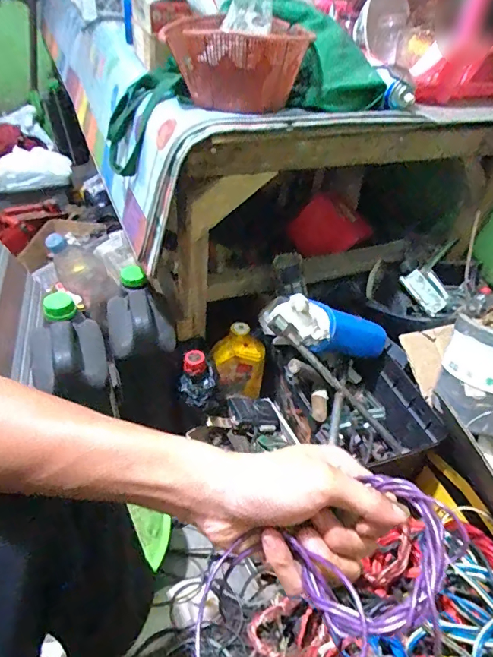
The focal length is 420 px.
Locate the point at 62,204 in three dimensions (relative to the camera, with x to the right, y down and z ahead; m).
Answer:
(-0.640, -0.431, 1.478)

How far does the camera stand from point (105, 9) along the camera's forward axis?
40.98 inches

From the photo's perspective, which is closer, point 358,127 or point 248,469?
point 248,469

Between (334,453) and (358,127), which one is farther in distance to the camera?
(358,127)

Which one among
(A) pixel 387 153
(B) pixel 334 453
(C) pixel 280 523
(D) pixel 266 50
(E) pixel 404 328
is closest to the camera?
(C) pixel 280 523

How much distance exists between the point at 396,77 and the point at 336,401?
0.533m

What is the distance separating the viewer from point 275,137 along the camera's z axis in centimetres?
60.4

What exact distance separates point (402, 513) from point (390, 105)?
24.94 inches

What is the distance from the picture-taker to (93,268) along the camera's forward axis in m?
0.881

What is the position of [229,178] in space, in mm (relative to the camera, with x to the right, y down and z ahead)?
(-24, -221, 622)

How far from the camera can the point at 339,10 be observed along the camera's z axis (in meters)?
0.840

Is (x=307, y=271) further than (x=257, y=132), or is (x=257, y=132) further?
(x=307, y=271)

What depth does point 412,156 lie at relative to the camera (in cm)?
75.3

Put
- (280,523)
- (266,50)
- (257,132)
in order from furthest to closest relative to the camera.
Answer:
1. (257,132)
2. (266,50)
3. (280,523)

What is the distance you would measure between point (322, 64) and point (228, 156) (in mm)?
218

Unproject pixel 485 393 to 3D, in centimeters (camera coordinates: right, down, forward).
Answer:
(36.9, 10.0, 64.5)

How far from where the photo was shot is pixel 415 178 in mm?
935

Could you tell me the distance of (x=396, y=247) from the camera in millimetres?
979

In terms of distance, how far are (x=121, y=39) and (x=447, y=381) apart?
90.3cm

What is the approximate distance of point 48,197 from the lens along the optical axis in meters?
1.456

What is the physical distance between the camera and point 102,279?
88.5cm

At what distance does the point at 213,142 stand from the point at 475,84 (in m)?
0.504

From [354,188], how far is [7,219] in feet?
3.449
